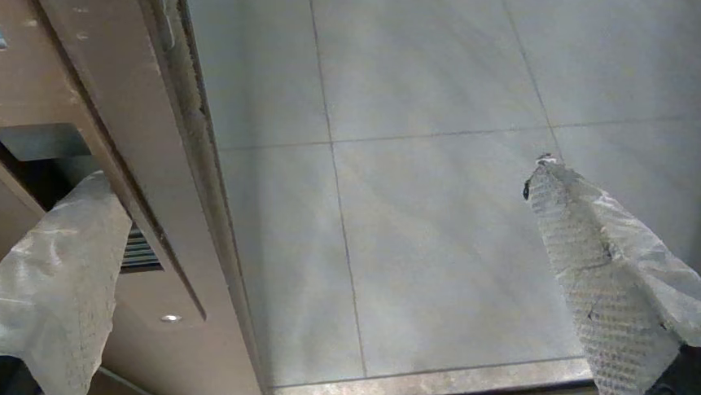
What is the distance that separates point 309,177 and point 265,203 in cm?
13.6

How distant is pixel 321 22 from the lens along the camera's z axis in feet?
5.320

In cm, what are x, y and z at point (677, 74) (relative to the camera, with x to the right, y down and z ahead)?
(95.7, -36.3, 168.8)

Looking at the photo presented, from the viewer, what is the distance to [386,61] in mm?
1591

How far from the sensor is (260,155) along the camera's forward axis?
1.417 meters

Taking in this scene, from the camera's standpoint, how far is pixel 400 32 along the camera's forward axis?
164.0 centimetres

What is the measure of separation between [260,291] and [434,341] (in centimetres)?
42.6

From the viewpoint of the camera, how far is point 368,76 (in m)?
1.562

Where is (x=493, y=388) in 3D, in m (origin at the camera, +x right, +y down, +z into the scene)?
(0.315, 0.425, 1.217)

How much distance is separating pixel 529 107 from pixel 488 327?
658mm

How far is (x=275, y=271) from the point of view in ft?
4.247

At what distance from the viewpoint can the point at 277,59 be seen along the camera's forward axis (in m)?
1.553

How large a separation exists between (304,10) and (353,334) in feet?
3.235

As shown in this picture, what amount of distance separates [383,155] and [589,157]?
559 millimetres

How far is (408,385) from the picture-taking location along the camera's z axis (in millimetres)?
1201

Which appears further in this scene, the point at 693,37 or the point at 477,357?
the point at 693,37

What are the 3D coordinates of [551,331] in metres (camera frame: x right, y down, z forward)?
(0.468, 0.317, 1.306)

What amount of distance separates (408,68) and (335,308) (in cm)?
74.2

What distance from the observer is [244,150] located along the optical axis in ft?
4.656
